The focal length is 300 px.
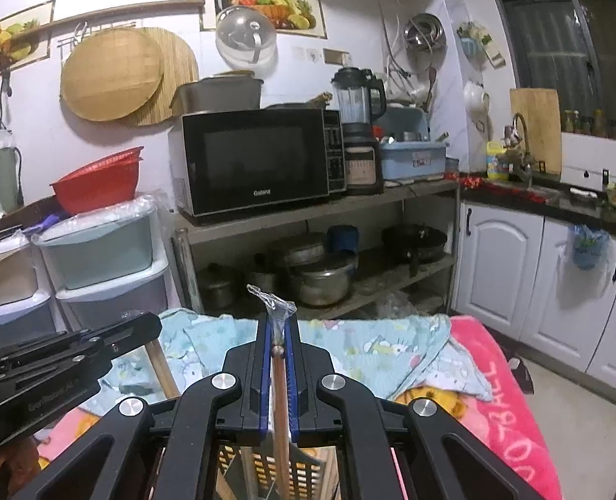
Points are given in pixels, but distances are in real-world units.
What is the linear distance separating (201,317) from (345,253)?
56.2 centimetres

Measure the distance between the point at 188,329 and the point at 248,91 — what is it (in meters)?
0.60

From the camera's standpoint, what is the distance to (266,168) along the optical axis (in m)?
0.74

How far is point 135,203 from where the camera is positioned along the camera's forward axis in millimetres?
607

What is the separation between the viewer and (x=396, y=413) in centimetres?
7.2

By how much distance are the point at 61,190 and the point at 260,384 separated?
0.78m

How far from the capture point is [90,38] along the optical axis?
607 millimetres

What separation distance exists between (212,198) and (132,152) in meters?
0.26

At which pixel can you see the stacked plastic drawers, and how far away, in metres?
[106, 266], 0.614 metres

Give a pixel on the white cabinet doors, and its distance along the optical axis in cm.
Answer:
(501, 257), 110.3 cm

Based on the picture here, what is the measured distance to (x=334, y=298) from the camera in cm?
96.8

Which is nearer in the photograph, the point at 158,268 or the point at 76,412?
the point at 76,412

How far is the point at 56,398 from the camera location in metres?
0.08

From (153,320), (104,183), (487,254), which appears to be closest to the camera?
(153,320)

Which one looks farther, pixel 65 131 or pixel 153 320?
pixel 65 131

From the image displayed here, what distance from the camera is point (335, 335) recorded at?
0.59 metres

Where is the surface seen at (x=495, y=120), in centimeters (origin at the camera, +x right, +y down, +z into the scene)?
(114.1, -75.9, 138.3)

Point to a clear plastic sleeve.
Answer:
[279, 309]

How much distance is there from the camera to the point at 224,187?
698mm

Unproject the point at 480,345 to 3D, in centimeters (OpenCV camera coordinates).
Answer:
(34.9, 18.8, 49.6)
